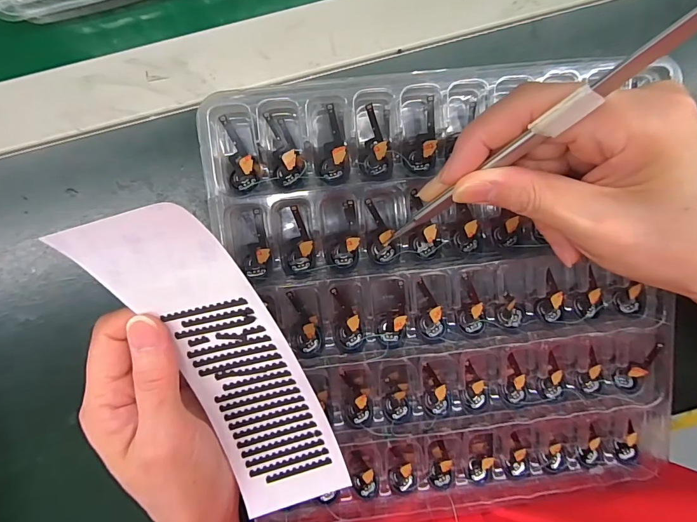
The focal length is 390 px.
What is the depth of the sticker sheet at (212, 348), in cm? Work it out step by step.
Edges: (111, 216), (322, 496)
True size ~ 17.2 cm
Size in the image = sqrt((322 - 111)**2 + (496 - 216)**2) = 351 px
Depth = focal length * true size / size in the image = 390 * 17.2 / 351 = 19.1 cm
